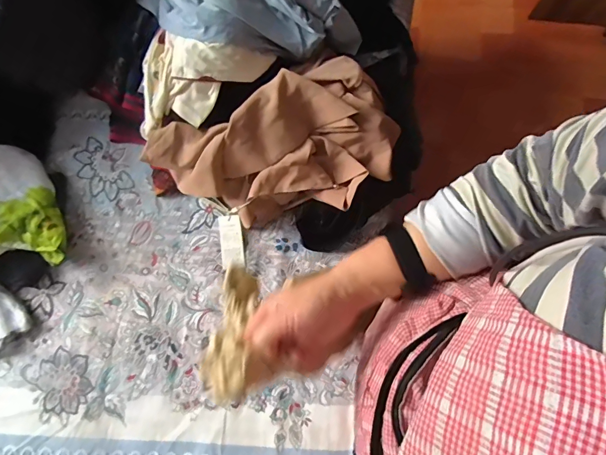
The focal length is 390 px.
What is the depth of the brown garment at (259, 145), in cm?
65.5
